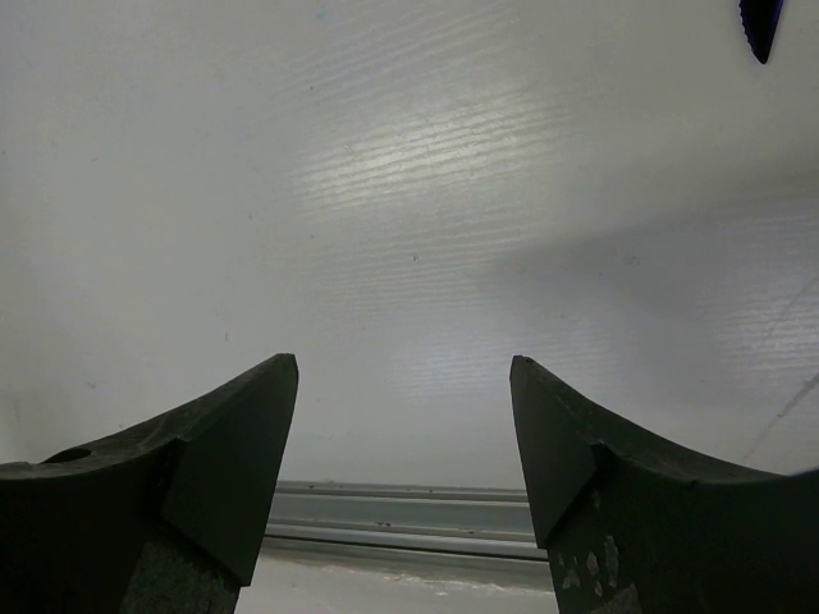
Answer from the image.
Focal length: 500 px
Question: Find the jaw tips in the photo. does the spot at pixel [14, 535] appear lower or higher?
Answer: Lower.

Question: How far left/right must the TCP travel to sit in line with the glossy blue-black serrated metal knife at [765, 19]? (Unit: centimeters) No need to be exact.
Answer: 12 centimeters to the right.

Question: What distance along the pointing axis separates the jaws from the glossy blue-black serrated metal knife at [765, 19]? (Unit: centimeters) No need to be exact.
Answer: 10 centimeters.

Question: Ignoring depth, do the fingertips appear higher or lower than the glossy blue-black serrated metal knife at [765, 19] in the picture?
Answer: Lower.

